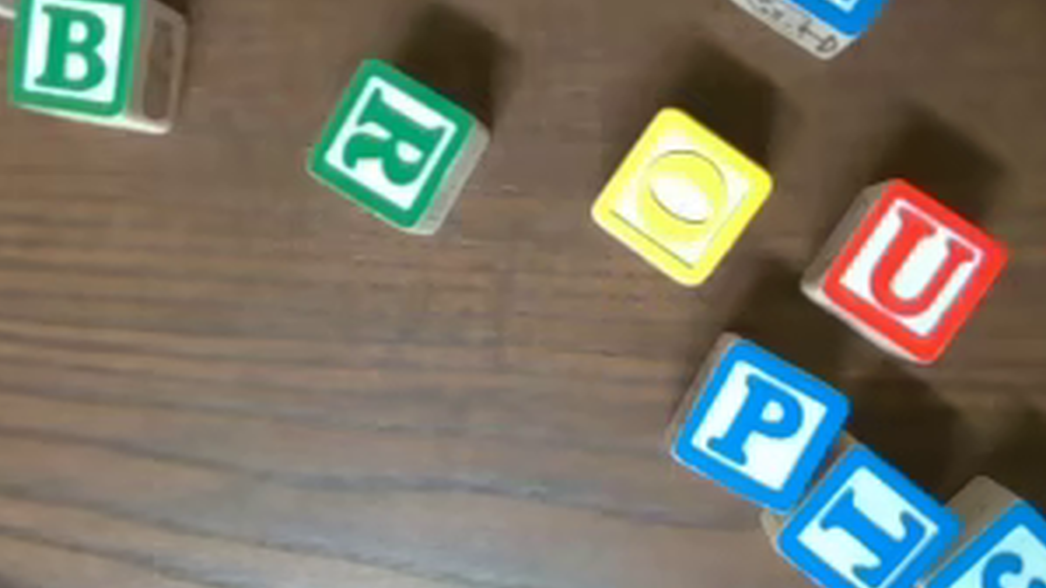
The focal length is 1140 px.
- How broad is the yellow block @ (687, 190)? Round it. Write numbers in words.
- three centimetres
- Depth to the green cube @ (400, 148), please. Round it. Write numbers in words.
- twenty-six centimetres
